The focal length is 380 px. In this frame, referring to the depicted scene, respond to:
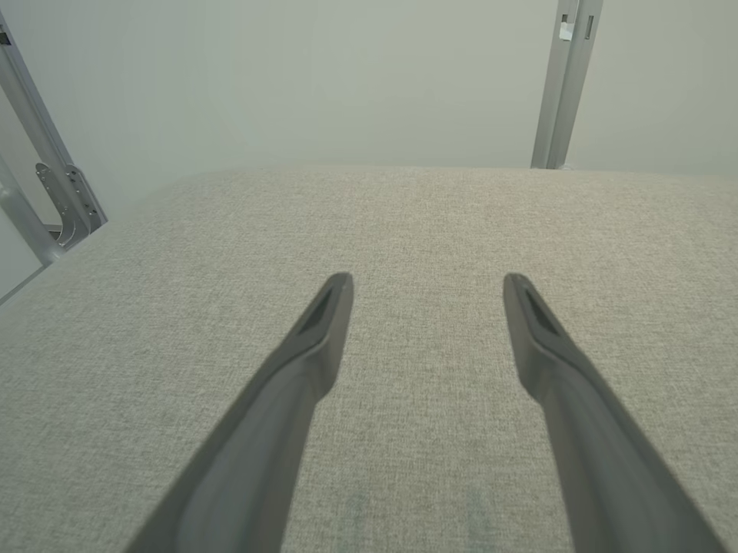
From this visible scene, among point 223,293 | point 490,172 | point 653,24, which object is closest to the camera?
point 223,293

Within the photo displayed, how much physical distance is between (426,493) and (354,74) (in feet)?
2.223

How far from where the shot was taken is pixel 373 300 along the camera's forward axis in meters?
0.246

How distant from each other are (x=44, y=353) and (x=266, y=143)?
0.612 m

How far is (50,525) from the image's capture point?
0.561ft

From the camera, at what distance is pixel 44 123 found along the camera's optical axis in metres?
0.803

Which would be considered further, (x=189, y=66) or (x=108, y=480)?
(x=189, y=66)

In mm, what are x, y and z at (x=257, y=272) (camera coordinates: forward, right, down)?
(283, -79, -4)

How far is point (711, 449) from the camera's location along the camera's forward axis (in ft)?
0.496

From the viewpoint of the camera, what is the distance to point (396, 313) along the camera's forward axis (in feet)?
0.771

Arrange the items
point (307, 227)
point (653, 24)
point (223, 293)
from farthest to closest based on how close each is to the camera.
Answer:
point (653, 24) > point (307, 227) > point (223, 293)

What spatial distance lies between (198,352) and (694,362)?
0.915ft

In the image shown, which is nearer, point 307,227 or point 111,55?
point 307,227

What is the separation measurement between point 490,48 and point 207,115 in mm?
545

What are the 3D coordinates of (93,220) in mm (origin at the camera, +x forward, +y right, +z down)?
(932, -635, -132)

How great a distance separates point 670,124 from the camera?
61.7 centimetres

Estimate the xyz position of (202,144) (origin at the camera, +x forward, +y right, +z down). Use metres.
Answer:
(0.796, -0.335, -0.270)

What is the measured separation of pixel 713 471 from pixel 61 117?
1097 millimetres

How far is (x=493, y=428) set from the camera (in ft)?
0.573

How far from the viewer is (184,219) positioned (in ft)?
1.208

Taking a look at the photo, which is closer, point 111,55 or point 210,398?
point 210,398

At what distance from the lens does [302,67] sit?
26.36 inches

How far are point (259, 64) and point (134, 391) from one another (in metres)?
0.643
